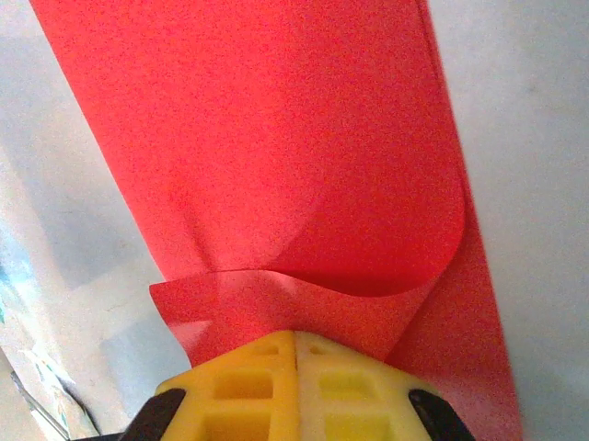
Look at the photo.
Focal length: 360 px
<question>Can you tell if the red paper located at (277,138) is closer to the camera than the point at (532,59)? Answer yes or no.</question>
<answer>No.</answer>
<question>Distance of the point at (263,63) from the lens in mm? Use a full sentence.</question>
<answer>Seen from the camera, the point at (263,63) lies at a depth of 67 mm.</answer>
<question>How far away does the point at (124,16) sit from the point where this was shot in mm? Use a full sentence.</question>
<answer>The z-distance from the camera to the point at (124,16) is 83 mm.</answer>
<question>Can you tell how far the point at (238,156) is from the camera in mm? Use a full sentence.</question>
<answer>From where the picture was taken, the point at (238,156) is about 80 mm away.</answer>
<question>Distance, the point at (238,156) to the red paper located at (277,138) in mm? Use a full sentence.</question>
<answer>The point at (238,156) and the red paper located at (277,138) sit about 12 mm from each other.</answer>
